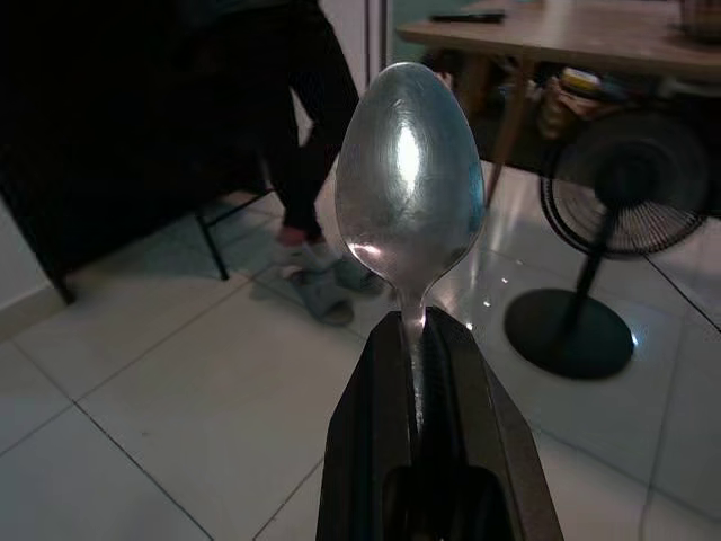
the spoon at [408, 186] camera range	0.116 m
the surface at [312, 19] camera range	1.039 m
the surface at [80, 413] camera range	1.036 m
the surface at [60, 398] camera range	1.070 m
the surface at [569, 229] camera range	0.948 m
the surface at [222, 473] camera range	0.905 m
